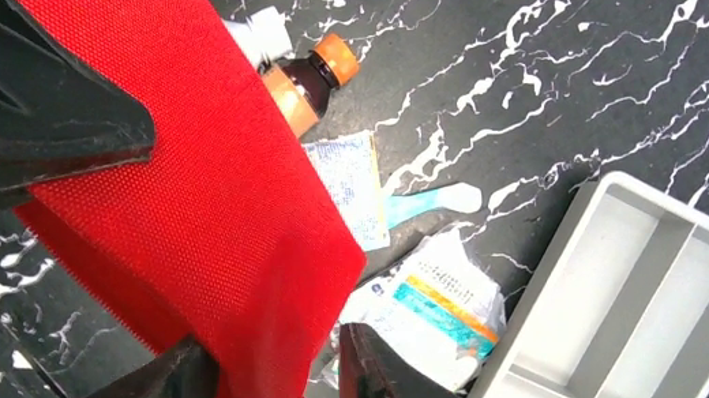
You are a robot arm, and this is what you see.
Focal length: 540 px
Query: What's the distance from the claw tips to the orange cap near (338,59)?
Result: Approx. 22.3 centimetres.
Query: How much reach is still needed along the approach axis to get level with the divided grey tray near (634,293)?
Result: Approx. 13.7 centimetres.
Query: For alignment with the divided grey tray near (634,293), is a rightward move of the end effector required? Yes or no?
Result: Yes.
